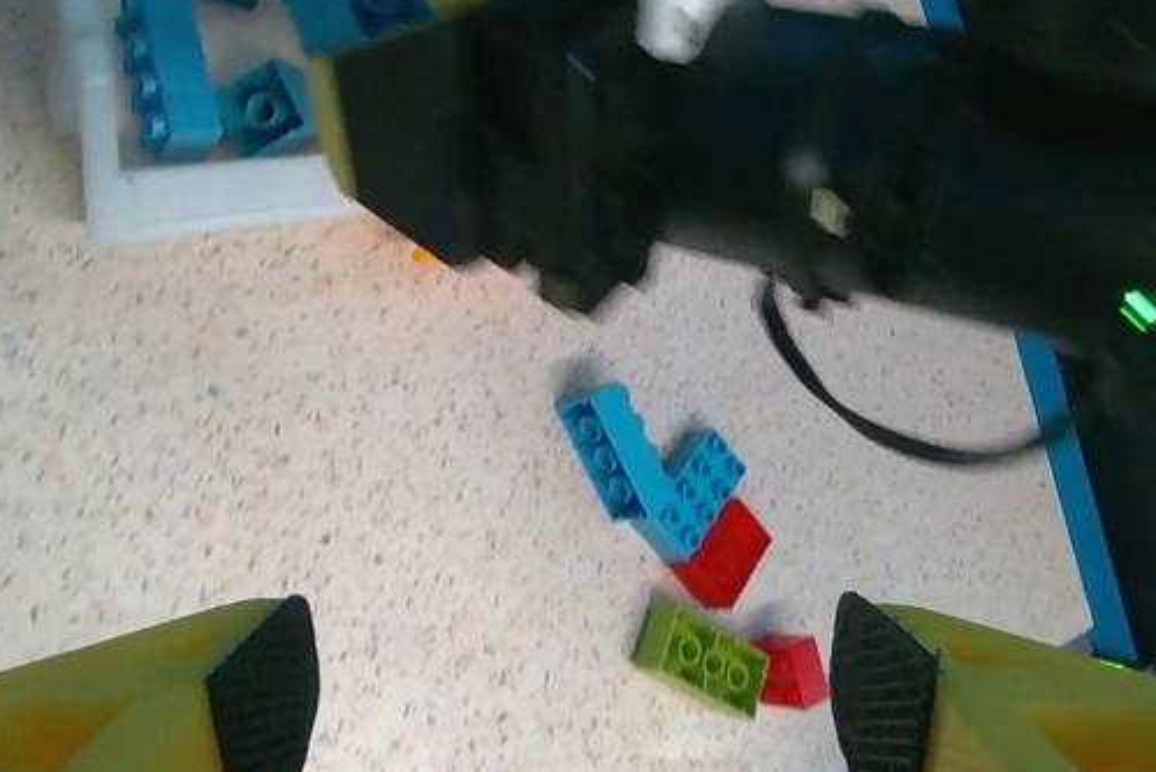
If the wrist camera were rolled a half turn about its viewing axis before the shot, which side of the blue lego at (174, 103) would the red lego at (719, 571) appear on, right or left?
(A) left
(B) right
A
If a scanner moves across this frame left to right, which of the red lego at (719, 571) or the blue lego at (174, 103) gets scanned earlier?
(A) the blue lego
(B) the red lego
A
